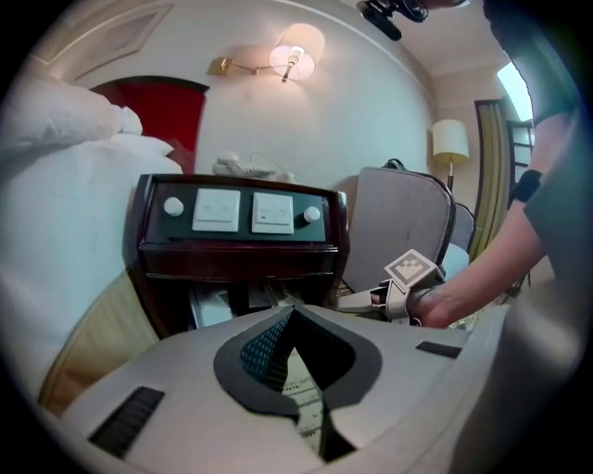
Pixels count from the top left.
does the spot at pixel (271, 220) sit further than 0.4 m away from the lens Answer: no
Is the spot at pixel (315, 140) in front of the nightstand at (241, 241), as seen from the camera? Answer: no
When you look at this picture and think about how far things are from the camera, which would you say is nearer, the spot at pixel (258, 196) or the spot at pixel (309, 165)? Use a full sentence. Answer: Between the spot at pixel (258, 196) and the spot at pixel (309, 165), the one closer to the camera is the spot at pixel (258, 196).
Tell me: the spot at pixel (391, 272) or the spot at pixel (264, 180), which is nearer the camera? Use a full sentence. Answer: Weighing the spot at pixel (391, 272) against the spot at pixel (264, 180) for camera distance, the nearer is the spot at pixel (391, 272).
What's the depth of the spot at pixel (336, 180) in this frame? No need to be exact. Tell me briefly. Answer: The depth of the spot at pixel (336, 180) is 0.85 m.
